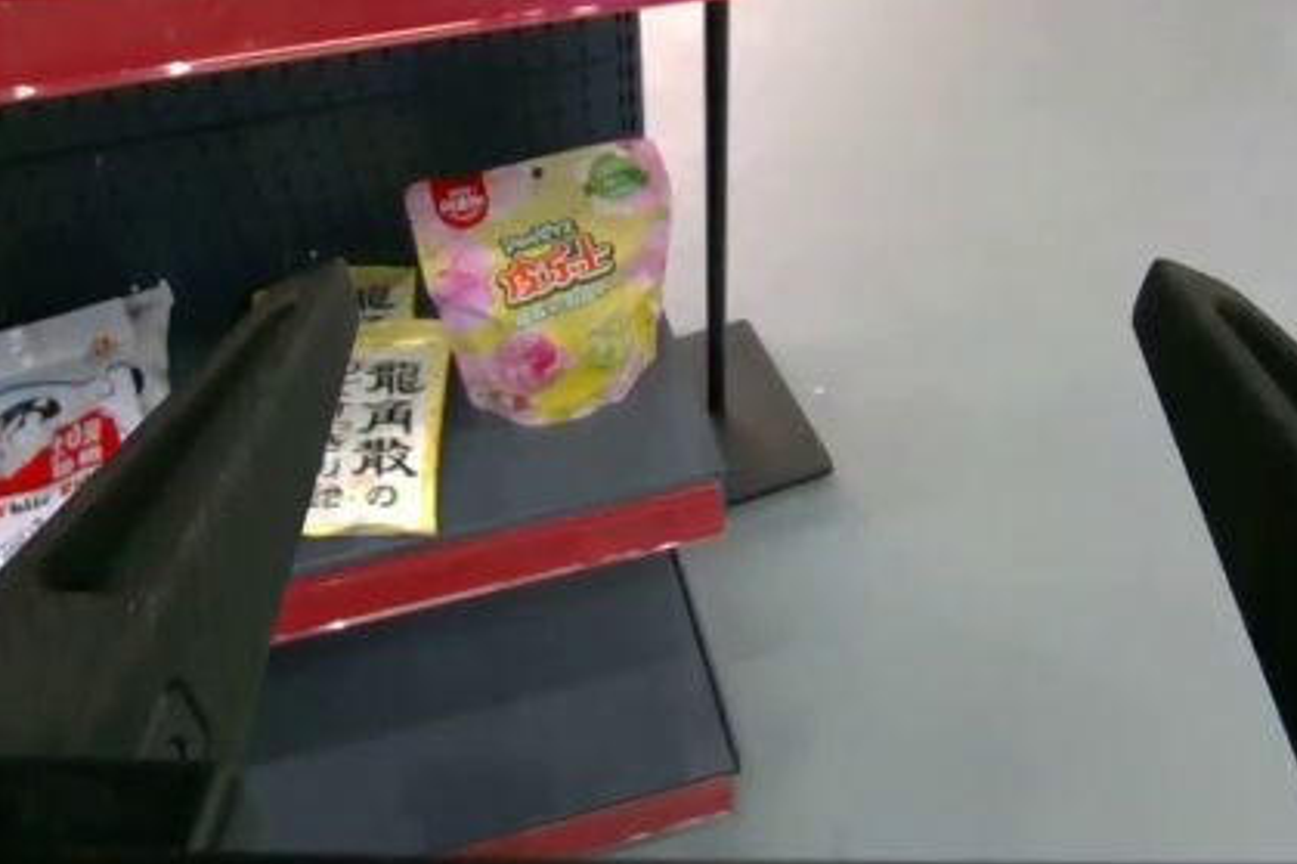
1. camera to the yellow-green pouch near (552, 286) distance pls
(Unit: millimeters)
688
2. i wonder if the yellow-green pouch near (552, 286) is wider than 400 millimeters
Yes or no?
No
